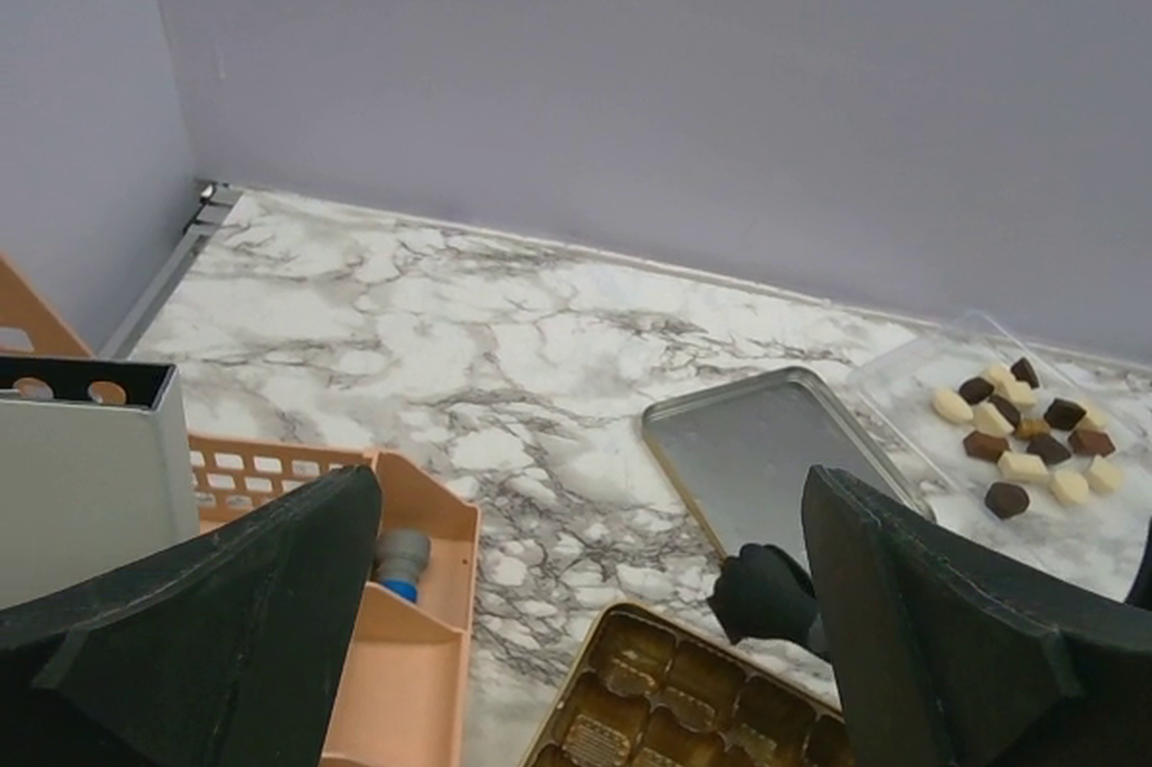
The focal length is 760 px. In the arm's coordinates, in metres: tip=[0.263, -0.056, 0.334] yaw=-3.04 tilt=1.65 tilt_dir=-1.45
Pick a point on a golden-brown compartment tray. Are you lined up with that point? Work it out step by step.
Golden-brown compartment tray: at (669, 742)
Spot straight below the gripper: below the picture
Gap right in the picture ≈ 0.101 m
Gap up in the picture ≈ 0.059 m
Picture right, in the arm's axes = (cos(yaw), sin(yaw)) = (cos(-3.04), sin(-3.04)) = (-0.995, -0.101)
Picture up, in the arm's axes = (-sin(yaw), cos(yaw)) = (0.101, -0.995)
Move = gap right × picture right + gap up × picture up = 0.101 × (-0.995, -0.101) + 0.059 × (0.101, -0.995) = (-0.095, -0.069) m
Target = tip + move = (0.263, -0.056) + (-0.095, -0.069) = (0.168, -0.125) m
Distance to move = √((-0.095)² + (-0.069)²) = 0.117 m
Lined up (within 0.02 m)? 0.117 ≥ 0.02, so no
